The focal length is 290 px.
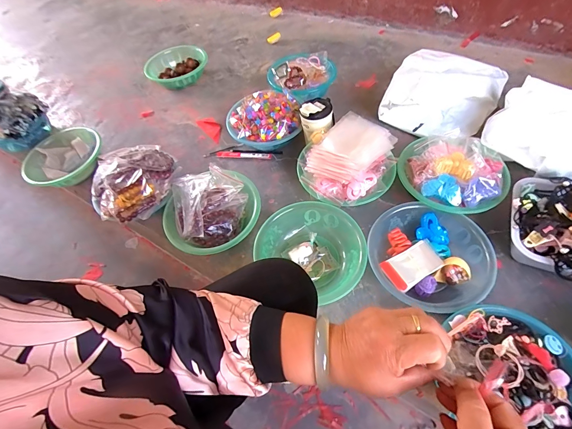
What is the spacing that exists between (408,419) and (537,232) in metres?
0.48

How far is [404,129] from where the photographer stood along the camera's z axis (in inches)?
34.84

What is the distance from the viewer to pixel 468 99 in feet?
2.78

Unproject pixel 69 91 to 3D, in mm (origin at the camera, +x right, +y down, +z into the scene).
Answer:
(-1014, -575, 1382)

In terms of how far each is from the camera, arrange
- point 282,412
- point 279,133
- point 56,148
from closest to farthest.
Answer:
point 282,412
point 279,133
point 56,148

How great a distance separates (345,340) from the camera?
299 mm

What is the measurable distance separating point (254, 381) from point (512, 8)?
1342 mm

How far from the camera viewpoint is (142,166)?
30.35 inches

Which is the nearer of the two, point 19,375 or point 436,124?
point 19,375

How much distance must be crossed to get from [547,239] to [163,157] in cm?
91.8

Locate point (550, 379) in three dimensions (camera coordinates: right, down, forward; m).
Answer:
(0.368, 0.230, 0.410)

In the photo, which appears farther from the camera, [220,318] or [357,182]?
[357,182]

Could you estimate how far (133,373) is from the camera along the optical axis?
0.830ft

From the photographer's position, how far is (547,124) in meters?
0.71

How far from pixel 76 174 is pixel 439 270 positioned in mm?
1015

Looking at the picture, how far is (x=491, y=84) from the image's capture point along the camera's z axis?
844 mm

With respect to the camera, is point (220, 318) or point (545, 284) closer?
point (220, 318)

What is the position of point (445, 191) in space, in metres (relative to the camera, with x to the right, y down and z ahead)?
(0.356, -0.052, 0.659)

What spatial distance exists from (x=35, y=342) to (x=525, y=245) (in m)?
0.76

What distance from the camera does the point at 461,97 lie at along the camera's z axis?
84.4 cm

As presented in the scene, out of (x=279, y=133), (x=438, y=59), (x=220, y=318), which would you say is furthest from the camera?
(x=438, y=59)

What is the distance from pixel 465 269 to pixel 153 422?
0.60 m

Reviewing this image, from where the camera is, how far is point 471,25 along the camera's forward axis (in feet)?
3.52
